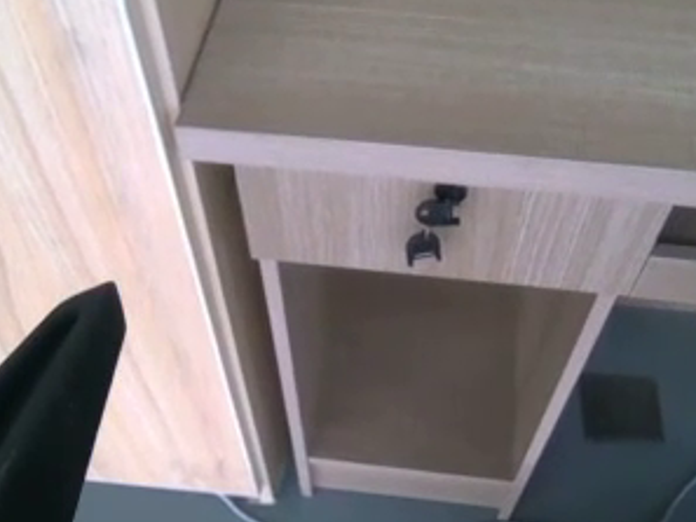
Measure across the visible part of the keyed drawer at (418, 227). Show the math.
Actual size: about 28.6 cm
Opposite edges: (245, 212), (649, 249)
Size in pixels = sqrt((649 - 245)^2 + (249 - 212)^2) = 406 px
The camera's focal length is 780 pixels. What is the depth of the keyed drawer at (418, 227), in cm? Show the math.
Depth = focal length * actual size / size in pixels = 780 * 28.6 / 406 = 54.9 cm
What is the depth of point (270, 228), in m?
0.568
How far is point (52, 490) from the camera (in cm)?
10.3
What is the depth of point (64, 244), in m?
0.590
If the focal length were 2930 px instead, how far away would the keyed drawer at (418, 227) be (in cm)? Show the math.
Depth = focal length * actual size / size in pixels = 2930 * 28.6 / 406 = 206.4 cm
